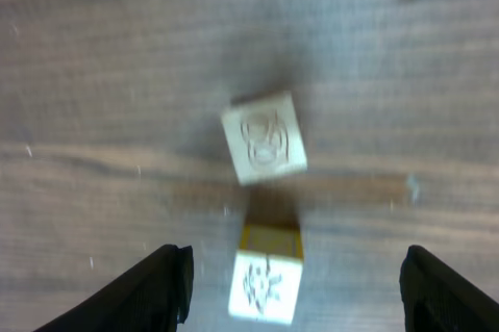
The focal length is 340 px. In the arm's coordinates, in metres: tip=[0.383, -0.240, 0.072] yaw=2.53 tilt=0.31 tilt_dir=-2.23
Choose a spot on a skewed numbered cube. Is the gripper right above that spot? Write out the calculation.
Skewed numbered cube: pixel (260, 128)
Going straight down, the gripper lands at: (280, 189)
Offset right in the picture ≈ -0.008 m
Offset up in the picture ≈ 0.034 m
Picture right, in the arm's axes = (cos(yaw), sin(yaw)) = (cos(2.53), sin(2.53)) = (-0.819, 0.574)
Picture up, in the arm's axes = (-sin(yaw), cos(yaw)) = (-0.574, -0.819)
Move = offset right × picture right + offset up × picture up = -0.008 × (-0.819, 0.574) + 0.034 × (-0.574, -0.819) = (-0.013, -0.032) m
Goal = tip + move = (0.383, -0.240) + (-0.013, -0.032) = (0.370, -0.272) m
Length of the move = √((-0.013)² + (-0.032)²) = 0.035 m
Lined up (within 0.02 m)? 0.035 ≥ 0.02, so no
